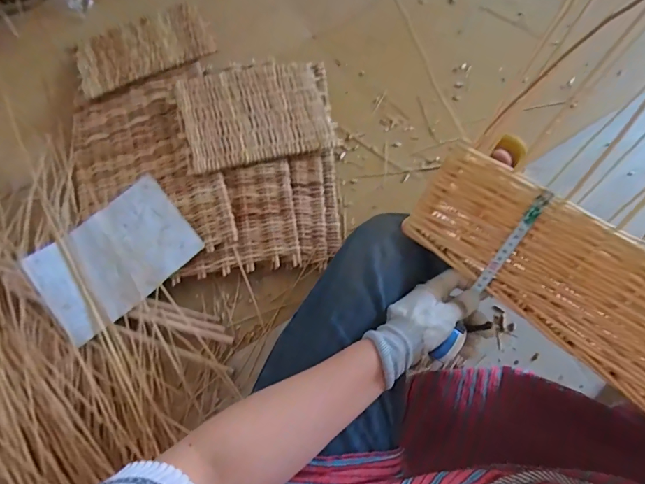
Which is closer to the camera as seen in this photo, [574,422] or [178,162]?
[574,422]

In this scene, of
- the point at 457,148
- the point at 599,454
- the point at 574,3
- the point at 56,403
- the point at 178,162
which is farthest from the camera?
the point at 574,3

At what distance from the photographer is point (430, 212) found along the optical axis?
49.8 cm

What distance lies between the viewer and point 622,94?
0.950 metres

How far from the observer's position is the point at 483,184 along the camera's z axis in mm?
465

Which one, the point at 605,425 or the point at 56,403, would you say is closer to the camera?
the point at 605,425

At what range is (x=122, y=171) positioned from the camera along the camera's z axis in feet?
2.901

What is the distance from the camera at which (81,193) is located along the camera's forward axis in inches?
35.58

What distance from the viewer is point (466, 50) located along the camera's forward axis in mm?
1041

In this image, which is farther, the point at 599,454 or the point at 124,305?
the point at 124,305

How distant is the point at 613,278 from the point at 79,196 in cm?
97.8

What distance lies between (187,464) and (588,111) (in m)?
1.086

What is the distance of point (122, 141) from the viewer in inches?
37.02

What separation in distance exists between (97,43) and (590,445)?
135.2cm

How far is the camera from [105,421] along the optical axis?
75.7 cm

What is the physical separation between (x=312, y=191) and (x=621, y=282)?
0.599 meters

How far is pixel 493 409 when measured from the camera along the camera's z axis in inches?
29.08

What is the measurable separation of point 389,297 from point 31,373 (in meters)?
0.678

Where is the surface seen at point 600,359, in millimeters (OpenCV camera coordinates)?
(310, 131, 455)

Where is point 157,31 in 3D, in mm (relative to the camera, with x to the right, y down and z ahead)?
(-413, -525, 1019)

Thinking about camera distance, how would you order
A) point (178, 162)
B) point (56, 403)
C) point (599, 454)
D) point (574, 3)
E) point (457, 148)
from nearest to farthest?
point (457, 148)
point (599, 454)
point (56, 403)
point (178, 162)
point (574, 3)

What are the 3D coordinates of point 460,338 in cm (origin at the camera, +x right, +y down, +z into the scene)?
(15.5, 10.8, 46.0)

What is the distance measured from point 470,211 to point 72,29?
3.853 feet
